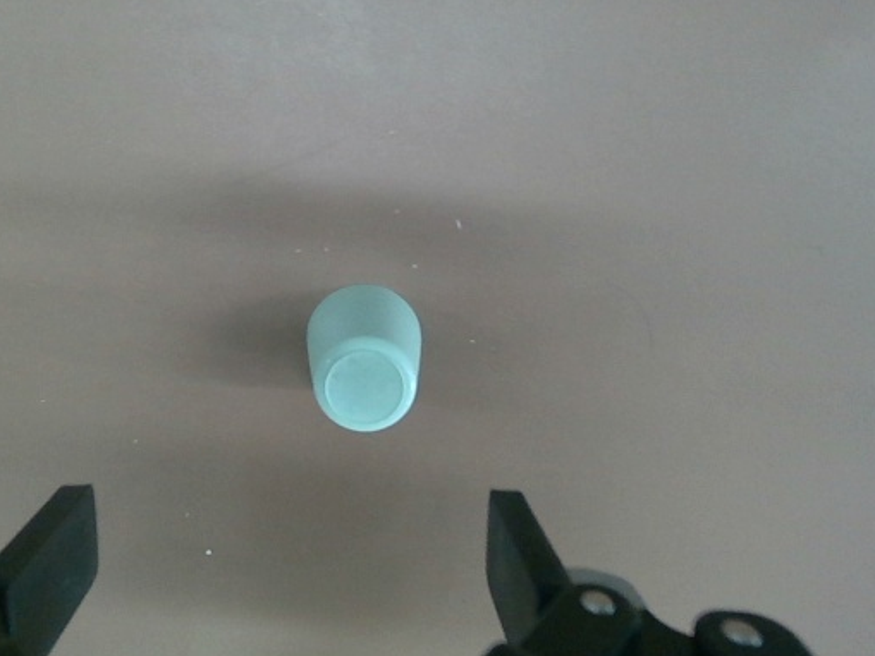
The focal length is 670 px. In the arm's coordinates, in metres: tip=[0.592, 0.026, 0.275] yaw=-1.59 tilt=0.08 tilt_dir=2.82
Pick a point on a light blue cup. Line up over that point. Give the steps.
Light blue cup: at (363, 328)
Spot straight below the gripper: (332, 272)
Gap right in the image: about 0.019 m
Gap up in the image: about -0.020 m
Image right, in the arm's axes = (cos(yaw), sin(yaw)) = (cos(-1.59), sin(-1.59)) = (-0.019, -1.000)
Image up, in the arm's axes = (-sin(yaw), cos(yaw)) = (1.000, -0.019)
Move = gap right * image right + gap up * image up = 0.019 * (-0.019, -1.000) + (-0.020) * (1.000, -0.019) = (-0.020, -0.019) m
Goal = tip + move = (0.592, 0.026) + (-0.020, -0.019) = (0.572, 0.007) m
Distance to move = sqrt((-0.020)^2 + (-0.019)^2) = 0.028 m
Lined up before moving (within 0.02 m)? 0.028 >= 0.02, so no
